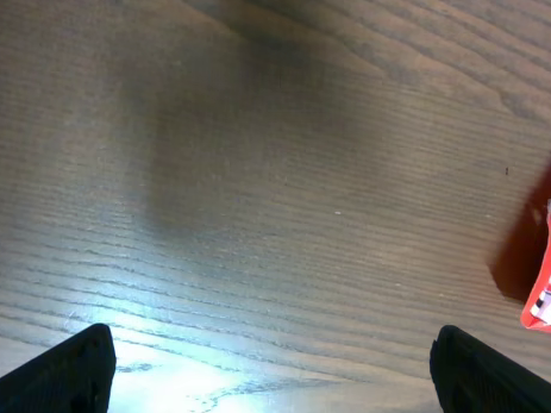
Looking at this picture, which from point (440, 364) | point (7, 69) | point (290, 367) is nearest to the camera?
point (440, 364)

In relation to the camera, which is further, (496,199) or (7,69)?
(496,199)

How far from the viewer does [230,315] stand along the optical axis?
21.2 centimetres

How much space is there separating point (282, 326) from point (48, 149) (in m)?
0.155

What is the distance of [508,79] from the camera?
247 millimetres

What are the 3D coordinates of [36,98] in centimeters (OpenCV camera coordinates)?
(-11.9, -5.4, 18.9)

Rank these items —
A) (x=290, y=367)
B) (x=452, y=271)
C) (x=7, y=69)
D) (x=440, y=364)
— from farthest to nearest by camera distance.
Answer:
1. (x=452, y=271)
2. (x=290, y=367)
3. (x=7, y=69)
4. (x=440, y=364)

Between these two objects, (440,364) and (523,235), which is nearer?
(440,364)

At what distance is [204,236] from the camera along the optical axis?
208 mm

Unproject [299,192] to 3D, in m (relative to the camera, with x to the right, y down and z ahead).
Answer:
(0.013, -0.008, 0.219)

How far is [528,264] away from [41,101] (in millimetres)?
304

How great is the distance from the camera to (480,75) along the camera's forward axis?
0.794ft

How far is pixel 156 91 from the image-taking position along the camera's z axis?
20.1 cm

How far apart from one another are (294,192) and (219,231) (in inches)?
1.86

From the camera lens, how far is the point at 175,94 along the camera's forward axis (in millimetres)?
203

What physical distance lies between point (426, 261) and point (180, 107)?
170 mm

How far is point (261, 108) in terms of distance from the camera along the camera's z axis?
0.213 m

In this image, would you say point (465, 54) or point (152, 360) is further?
point (465, 54)

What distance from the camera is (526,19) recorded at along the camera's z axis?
248 millimetres

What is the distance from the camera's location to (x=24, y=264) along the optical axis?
0.190m

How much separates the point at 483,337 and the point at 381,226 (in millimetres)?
103

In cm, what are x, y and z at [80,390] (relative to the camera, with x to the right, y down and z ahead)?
(-4.3, 4.0, 8.3)

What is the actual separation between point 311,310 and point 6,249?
16.2 cm
